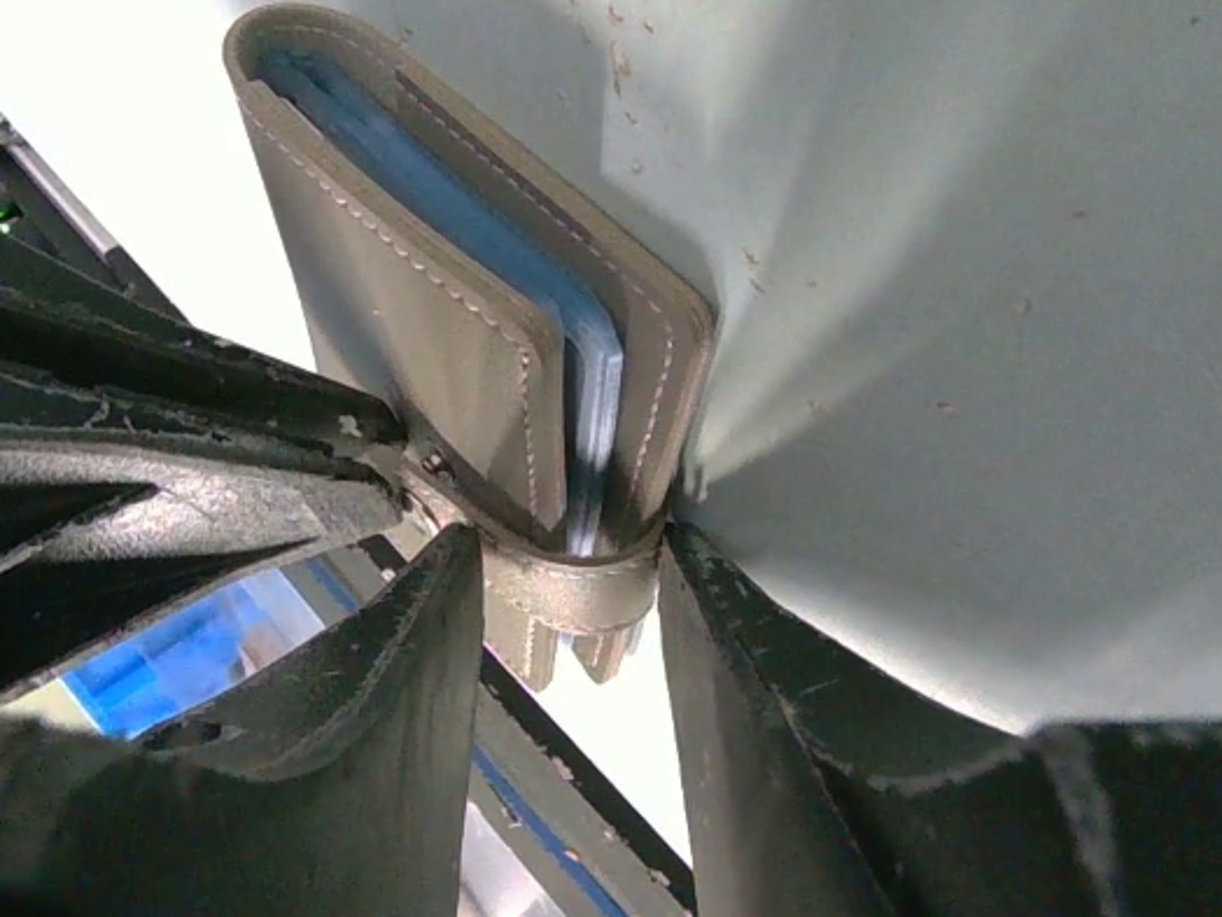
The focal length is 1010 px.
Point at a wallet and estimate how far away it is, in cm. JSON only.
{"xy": [490, 304], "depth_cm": 11.4}
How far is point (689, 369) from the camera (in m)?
0.116
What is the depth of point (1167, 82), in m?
0.064
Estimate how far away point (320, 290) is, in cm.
15.1
